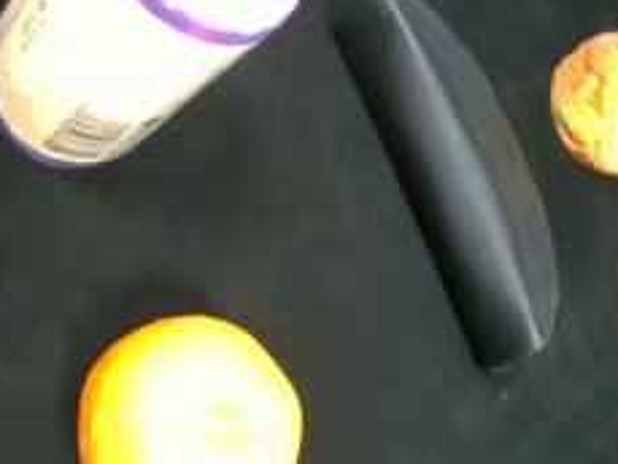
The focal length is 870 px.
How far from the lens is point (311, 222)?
0.370 m

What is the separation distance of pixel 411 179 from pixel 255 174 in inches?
3.11

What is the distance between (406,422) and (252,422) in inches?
4.63

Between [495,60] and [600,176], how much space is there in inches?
3.61

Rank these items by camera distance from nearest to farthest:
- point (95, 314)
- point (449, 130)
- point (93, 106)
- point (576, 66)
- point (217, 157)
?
point (93, 106)
point (95, 314)
point (217, 157)
point (449, 130)
point (576, 66)

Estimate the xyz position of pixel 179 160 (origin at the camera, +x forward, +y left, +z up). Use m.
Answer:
(0.339, 0.051, 0.027)

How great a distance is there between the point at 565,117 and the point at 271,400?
281 mm

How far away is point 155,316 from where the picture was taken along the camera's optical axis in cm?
31.4

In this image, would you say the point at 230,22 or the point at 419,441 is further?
the point at 419,441

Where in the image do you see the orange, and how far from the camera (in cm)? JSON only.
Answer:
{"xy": [187, 430], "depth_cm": 26.4}

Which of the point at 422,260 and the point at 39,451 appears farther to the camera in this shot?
the point at 422,260

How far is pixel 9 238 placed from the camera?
0.952 ft

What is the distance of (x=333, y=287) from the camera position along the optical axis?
368 millimetres

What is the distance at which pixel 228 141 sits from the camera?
355mm

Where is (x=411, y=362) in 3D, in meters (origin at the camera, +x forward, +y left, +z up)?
(0.382, -0.044, -0.057)

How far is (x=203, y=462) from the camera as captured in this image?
0.867ft

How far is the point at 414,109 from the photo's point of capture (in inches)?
15.40

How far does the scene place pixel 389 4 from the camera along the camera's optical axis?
0.389 meters
